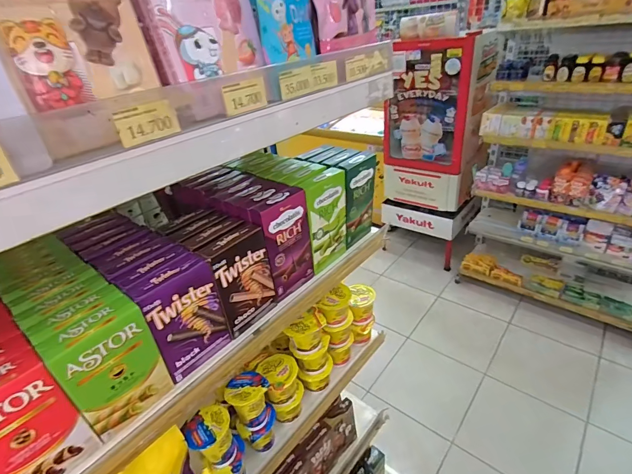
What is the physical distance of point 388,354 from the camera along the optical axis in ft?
5.495

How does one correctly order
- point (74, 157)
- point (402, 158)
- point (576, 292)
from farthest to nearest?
point (402, 158)
point (576, 292)
point (74, 157)

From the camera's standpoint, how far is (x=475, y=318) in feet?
6.660

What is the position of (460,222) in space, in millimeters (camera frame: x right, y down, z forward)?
(863, -86, 2117)

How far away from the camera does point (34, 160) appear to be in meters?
0.247

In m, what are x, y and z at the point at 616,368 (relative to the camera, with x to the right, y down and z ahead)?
(1.307, 0.571, 1.543)

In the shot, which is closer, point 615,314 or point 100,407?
point 100,407

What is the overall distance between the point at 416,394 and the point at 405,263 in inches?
39.78

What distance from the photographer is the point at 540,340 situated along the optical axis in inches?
63.88

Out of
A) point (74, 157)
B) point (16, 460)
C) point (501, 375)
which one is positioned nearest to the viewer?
point (74, 157)

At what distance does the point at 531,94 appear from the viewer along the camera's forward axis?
5.960 feet

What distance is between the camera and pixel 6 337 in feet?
1.105

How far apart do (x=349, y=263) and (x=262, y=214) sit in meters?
0.214

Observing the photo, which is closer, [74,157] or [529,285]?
[74,157]

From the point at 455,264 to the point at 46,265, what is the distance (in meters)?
2.137

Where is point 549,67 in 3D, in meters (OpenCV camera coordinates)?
(0.977, -0.707, 1.483)

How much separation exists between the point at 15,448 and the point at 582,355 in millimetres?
1980

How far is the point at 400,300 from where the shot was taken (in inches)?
81.61

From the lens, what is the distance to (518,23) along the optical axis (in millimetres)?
1408

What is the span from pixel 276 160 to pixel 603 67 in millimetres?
1490

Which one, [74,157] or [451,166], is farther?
[451,166]

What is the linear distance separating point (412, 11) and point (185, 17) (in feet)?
8.560

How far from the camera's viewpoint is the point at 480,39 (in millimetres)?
1663
